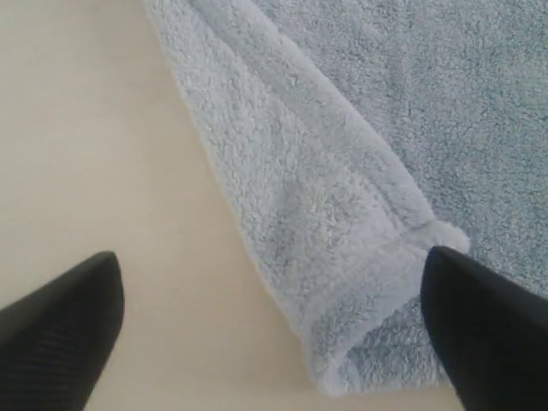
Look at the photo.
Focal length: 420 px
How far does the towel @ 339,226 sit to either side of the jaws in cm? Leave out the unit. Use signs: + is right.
2.9
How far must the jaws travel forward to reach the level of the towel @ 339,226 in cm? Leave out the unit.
7.2
